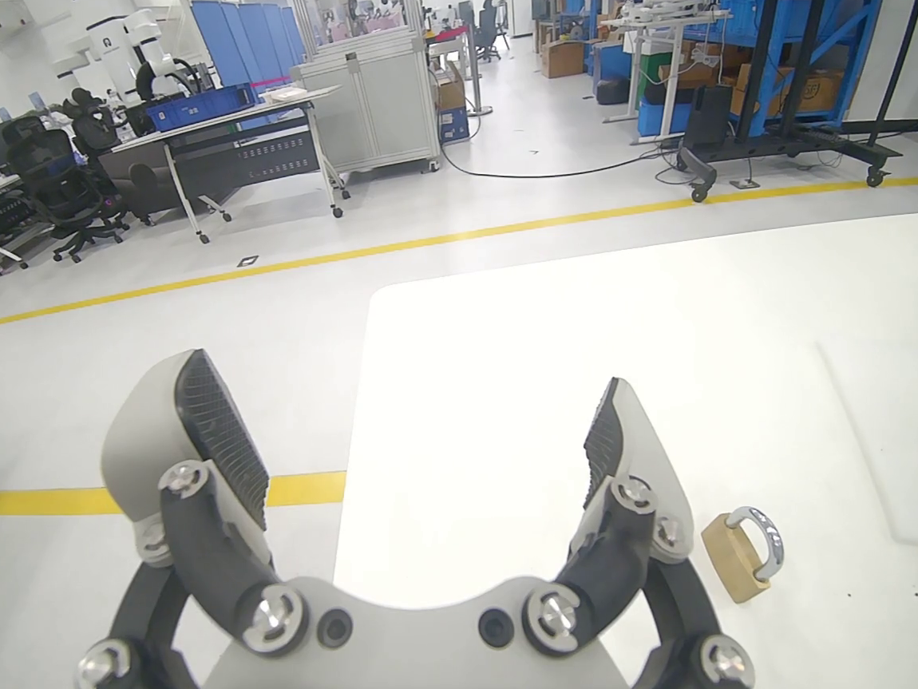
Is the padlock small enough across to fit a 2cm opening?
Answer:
Nope.
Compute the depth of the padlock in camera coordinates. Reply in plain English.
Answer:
Depth: 21.4cm.
